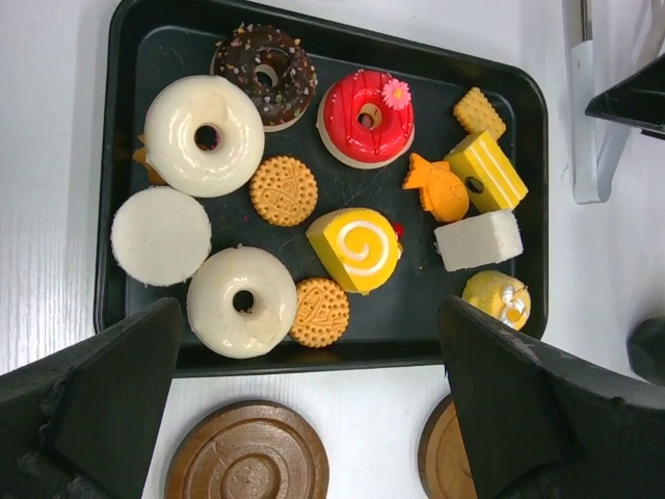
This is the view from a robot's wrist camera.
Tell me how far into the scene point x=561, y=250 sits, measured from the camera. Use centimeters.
42.3 cm or so.

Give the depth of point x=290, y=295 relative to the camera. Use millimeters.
Depth: 285 mm.

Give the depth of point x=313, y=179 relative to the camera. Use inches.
Close to 12.5 in.

